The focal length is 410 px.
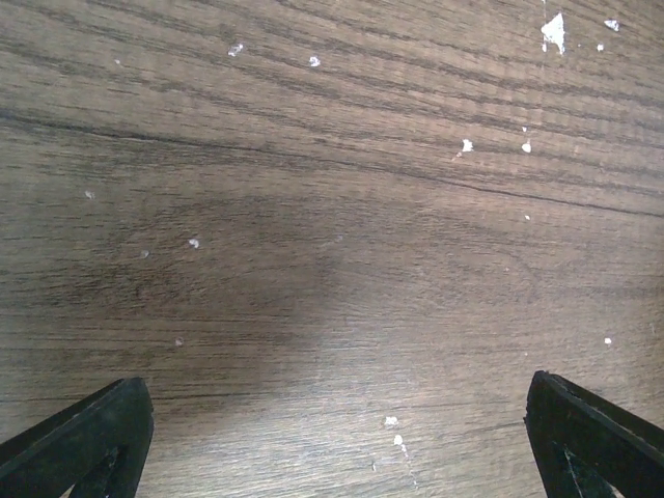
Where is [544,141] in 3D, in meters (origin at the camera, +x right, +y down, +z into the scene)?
(0.093, -0.049, 0.180)

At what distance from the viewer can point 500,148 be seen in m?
0.17

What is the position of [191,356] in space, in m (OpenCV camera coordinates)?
(-0.043, 0.031, 0.121)

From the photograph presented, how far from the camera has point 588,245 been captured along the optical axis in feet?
0.62

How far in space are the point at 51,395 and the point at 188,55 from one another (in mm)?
103

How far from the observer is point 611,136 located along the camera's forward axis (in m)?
0.20

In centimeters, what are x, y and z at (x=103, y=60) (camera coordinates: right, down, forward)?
(-6.5, -5.4, 11.3)

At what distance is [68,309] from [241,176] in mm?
61

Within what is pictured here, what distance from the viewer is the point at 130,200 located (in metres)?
0.12

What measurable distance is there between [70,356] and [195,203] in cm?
5.4

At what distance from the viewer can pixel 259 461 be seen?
0.419ft

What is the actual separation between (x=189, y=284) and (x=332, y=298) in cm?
4.6

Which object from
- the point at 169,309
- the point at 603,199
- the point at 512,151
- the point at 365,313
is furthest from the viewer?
the point at 603,199

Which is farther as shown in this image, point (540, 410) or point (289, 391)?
point (289, 391)

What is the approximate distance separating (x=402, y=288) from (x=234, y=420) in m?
0.07

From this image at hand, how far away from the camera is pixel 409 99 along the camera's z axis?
152 mm

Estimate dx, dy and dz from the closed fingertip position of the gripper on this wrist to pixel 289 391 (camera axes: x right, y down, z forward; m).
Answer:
(-0.016, 0.011, 0.037)

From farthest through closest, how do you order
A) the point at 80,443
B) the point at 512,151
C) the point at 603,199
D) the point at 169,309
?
the point at 603,199, the point at 512,151, the point at 169,309, the point at 80,443

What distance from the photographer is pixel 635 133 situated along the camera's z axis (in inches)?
8.10

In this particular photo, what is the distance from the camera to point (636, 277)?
204 millimetres

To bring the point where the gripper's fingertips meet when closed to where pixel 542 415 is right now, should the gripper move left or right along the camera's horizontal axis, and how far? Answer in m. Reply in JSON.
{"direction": "right", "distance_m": 0.044}

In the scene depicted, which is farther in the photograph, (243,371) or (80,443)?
(243,371)

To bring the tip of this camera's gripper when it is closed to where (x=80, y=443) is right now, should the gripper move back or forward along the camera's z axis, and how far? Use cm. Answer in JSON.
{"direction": "back", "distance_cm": 2.5}

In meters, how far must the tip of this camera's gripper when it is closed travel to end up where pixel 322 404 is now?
0.04

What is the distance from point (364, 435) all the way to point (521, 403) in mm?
74

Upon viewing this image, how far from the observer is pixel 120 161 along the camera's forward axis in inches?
4.50
